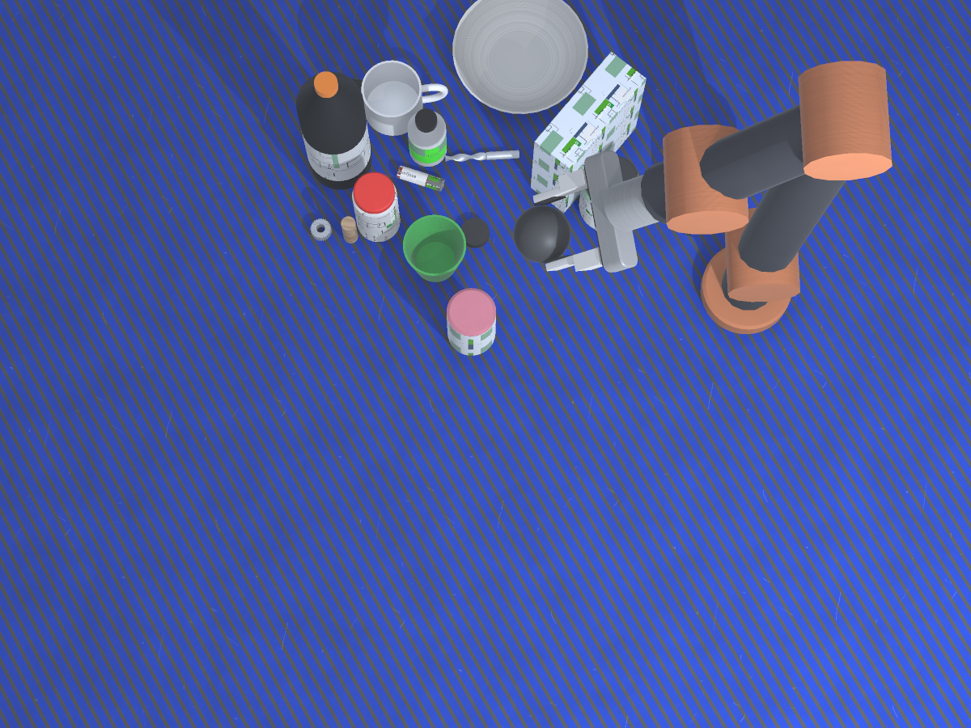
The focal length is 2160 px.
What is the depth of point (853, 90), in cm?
226.2
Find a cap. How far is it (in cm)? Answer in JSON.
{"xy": [476, 232], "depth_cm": 299.8}
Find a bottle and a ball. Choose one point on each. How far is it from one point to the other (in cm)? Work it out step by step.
Bottle: at (334, 129), depth ~ 279.1 cm
Ball: at (541, 234), depth ~ 265.9 cm
Offset in the image plane ~ 30.1 cm
Depth offset = 279.1 - 265.9 = 13.2 cm
Total distance = sqrt(offset in the image plane**2 + depth offset**2) = sqrt(30.1**2 + 13.2**2) = 32.9 cm
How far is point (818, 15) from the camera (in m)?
3.086
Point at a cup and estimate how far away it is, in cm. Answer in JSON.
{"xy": [434, 247], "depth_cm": 300.3}
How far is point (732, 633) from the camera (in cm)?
288.9
